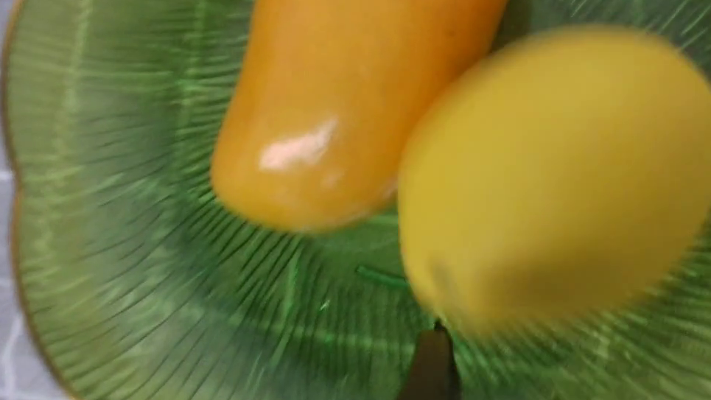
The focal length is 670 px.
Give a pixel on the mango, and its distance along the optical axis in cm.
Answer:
(345,88), 17.6 cm

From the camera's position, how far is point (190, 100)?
0.805 feet

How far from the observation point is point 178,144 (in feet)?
0.80

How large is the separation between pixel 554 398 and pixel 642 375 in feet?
0.08

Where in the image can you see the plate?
(160, 273)

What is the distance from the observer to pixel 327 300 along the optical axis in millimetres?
220

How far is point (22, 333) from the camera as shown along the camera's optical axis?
247 mm

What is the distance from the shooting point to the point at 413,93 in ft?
0.58

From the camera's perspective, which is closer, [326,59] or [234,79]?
[326,59]

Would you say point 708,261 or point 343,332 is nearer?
point 708,261

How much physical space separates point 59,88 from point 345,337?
4.87 inches

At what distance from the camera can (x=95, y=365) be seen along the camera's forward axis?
20.4cm

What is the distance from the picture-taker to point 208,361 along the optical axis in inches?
8.51

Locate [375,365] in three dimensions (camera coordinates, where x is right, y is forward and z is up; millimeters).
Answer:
(6, 209, -52)

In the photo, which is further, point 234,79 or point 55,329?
point 234,79

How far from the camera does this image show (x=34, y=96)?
0.724 ft

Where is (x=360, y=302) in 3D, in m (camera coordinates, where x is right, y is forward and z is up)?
(0.002, 0.216, -0.033)

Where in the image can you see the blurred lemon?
[565, 177]

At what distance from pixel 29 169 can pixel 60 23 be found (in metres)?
0.05

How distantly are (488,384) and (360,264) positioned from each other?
2.20 inches
